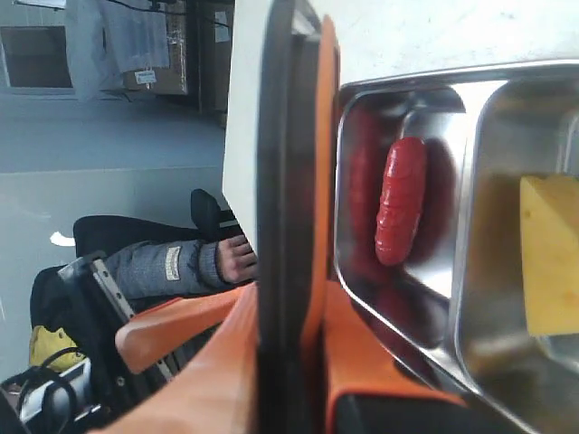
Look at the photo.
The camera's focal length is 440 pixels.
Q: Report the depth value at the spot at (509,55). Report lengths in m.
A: 0.24 m
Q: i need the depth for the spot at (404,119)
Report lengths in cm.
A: 31 cm
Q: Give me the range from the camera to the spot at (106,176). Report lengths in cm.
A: 151 cm
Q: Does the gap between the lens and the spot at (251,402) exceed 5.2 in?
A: No
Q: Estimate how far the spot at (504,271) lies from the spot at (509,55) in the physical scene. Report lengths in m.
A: 0.12 m
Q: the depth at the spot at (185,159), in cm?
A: 167 cm
